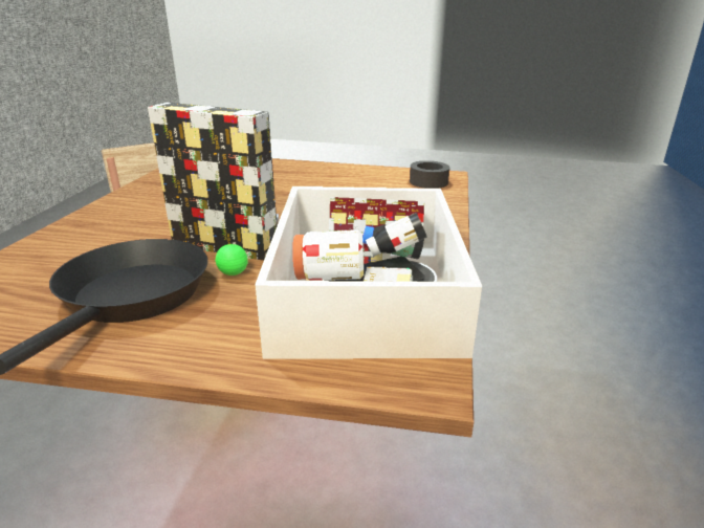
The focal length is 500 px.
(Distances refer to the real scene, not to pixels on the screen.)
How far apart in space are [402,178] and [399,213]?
60.8 cm

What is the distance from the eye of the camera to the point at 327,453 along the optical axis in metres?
1.744

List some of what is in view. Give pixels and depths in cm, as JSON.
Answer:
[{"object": "box", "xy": [216, 175], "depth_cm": 94.8}, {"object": "jar", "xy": [328, 256], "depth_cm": 74.7}, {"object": "pan", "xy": [115, 285], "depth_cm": 90.5}]

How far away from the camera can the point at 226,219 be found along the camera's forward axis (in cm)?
98.4

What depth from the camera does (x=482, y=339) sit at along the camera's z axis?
231.6 centimetres

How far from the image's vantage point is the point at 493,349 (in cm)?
225.1

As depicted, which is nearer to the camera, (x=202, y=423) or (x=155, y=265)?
(x=155, y=265)

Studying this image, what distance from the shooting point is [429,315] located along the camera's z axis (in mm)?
688

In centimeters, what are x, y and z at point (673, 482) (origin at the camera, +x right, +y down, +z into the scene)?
(106.6, 72.5, 159.8)

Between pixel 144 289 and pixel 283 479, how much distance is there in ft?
3.321

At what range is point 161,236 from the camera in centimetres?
110.0

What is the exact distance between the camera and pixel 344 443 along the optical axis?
70.06 inches

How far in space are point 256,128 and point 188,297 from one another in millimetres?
310

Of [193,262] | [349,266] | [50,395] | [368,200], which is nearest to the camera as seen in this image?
[349,266]

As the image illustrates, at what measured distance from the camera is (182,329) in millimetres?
792

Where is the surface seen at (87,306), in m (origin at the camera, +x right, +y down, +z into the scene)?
(-0.385, 0.062, 0.767)

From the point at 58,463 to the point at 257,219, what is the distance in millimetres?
1328

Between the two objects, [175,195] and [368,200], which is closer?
[368,200]
